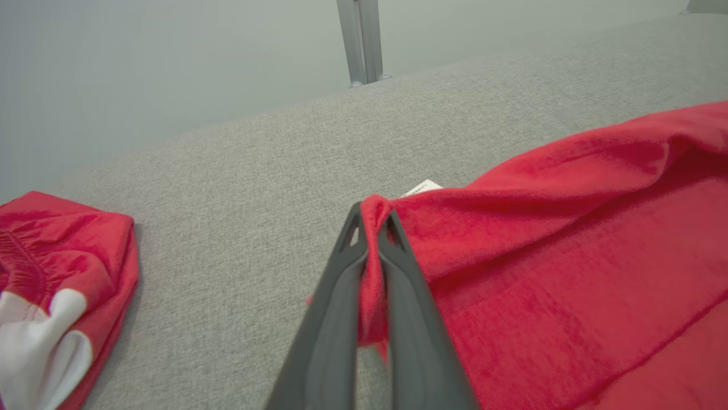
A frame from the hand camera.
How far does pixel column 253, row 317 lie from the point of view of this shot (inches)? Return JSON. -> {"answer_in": 5.4}
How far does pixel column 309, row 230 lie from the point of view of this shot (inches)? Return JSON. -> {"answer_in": 6.7}
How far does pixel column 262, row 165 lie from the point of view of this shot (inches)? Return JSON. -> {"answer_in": 8.8}
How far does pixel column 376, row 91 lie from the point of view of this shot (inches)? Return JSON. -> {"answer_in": 11.6}
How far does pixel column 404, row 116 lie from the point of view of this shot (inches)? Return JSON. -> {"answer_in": 9.6}
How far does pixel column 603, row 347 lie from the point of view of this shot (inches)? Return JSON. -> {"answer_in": 4.3}
